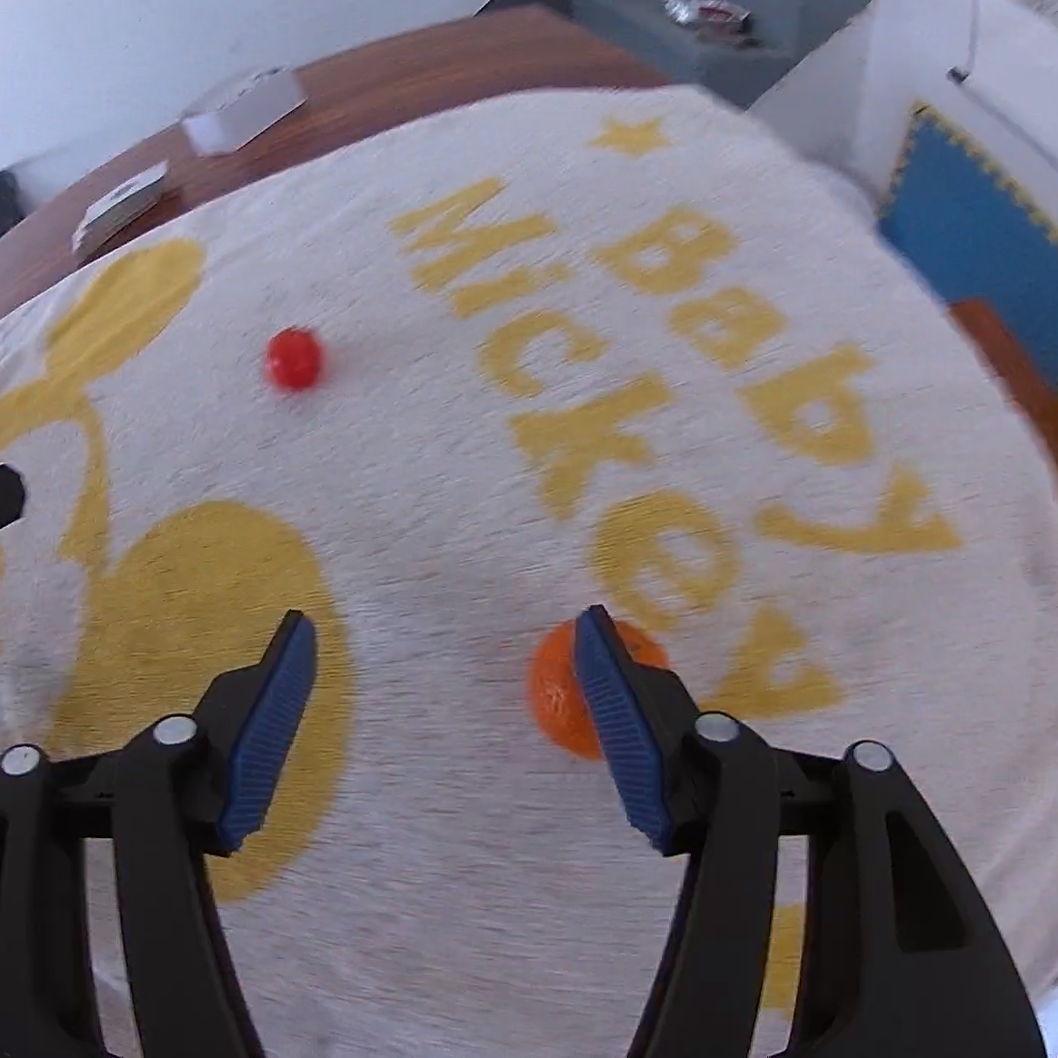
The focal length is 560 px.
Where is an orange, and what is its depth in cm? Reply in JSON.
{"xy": [553, 694], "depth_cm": 12.7}
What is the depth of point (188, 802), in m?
0.062
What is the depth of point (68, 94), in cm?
129.1
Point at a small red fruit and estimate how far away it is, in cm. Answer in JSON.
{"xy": [292, 358], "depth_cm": 22.4}
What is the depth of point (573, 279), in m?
0.233
